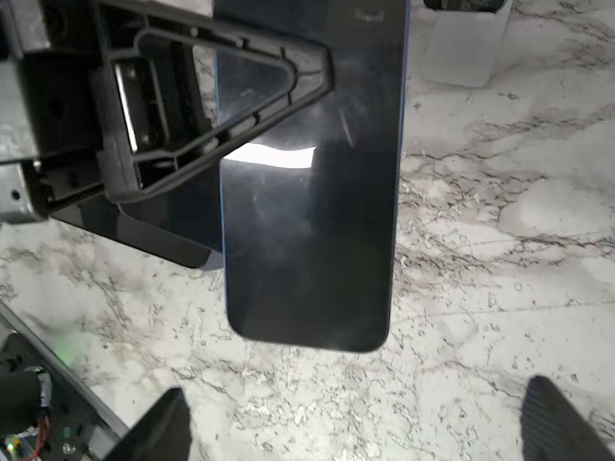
With the camera turning rightward, would whatever is at the centre of the current view leave the shot later or earlier than the white stand at (469, 34)?
Answer:
earlier
Should a centred tool travel towards or away from the left side of the frame to grab the white stand at (469, 34)?
Answer:
away from
